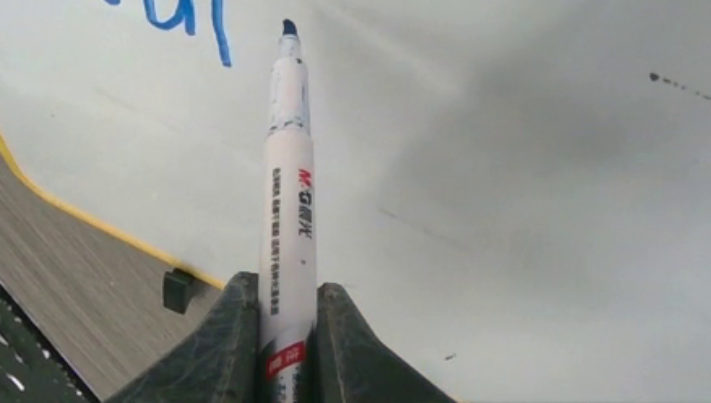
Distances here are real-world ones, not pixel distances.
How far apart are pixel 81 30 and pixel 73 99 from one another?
51mm

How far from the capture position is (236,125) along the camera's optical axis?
0.788 feet

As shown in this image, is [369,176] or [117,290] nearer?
[369,176]

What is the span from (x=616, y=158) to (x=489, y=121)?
3.2 centimetres

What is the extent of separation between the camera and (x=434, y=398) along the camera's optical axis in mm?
86

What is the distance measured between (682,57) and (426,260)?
0.427ft

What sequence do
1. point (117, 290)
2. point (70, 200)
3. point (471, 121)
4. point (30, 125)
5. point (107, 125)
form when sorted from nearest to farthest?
point (471, 121)
point (107, 125)
point (30, 125)
point (70, 200)
point (117, 290)

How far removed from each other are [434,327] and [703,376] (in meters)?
0.102

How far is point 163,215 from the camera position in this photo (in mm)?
329

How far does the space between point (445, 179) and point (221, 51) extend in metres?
0.078

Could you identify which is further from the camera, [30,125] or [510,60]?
[30,125]

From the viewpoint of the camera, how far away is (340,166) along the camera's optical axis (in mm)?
232

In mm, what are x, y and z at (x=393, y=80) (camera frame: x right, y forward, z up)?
(10, 189, 32)

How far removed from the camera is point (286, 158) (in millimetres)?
135

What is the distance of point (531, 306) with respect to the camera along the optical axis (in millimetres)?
255

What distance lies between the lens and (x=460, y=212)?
225mm

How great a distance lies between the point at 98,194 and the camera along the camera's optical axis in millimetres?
342

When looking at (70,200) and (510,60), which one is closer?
(510,60)

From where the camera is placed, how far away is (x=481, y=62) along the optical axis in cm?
17.1

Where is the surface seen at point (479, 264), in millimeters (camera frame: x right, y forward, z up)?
(42, 246, -22)

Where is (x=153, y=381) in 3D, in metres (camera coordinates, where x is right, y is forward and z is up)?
(-0.026, 0.088, -0.023)

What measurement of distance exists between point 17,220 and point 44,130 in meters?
0.126

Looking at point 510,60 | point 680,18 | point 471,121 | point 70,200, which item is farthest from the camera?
point 70,200
